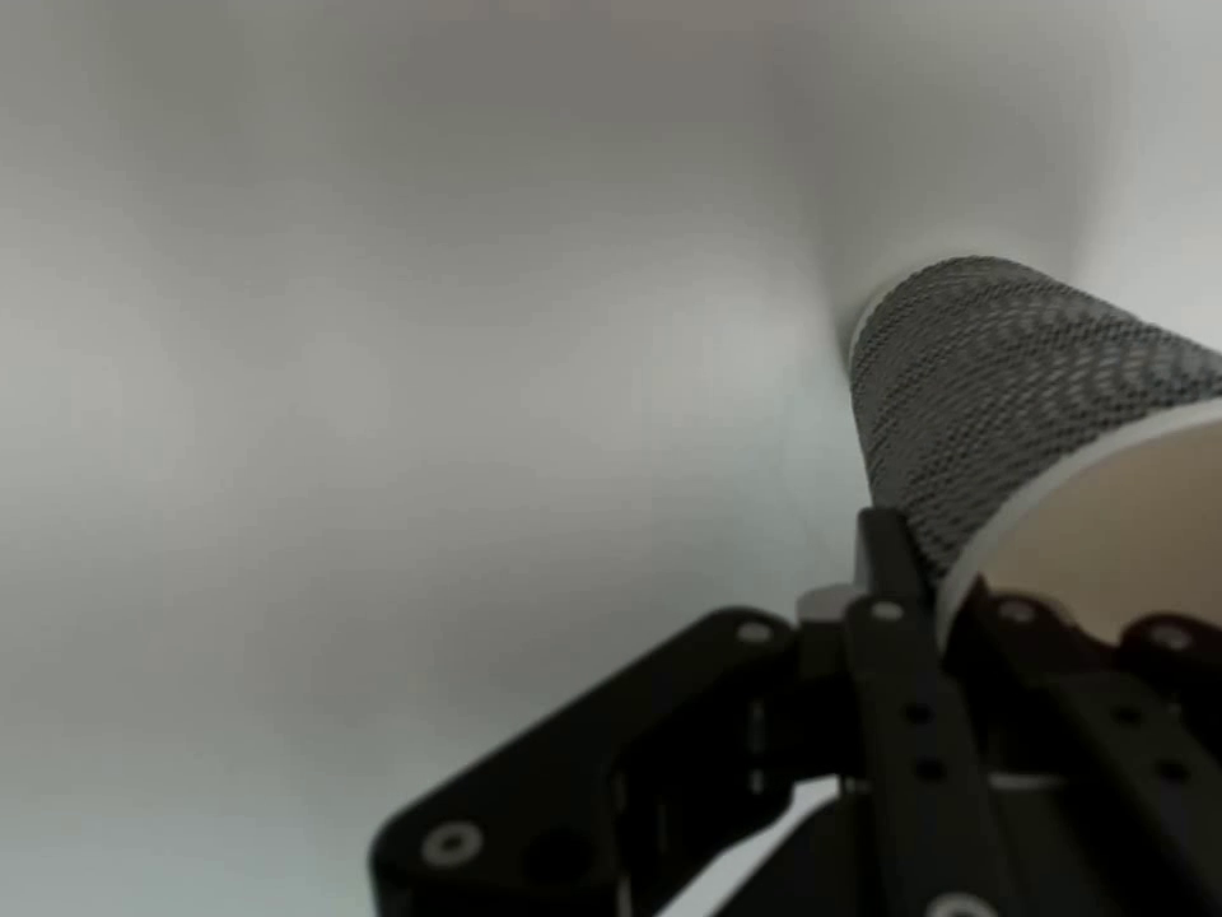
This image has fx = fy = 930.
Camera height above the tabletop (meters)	0.242
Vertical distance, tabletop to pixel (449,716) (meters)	0.000
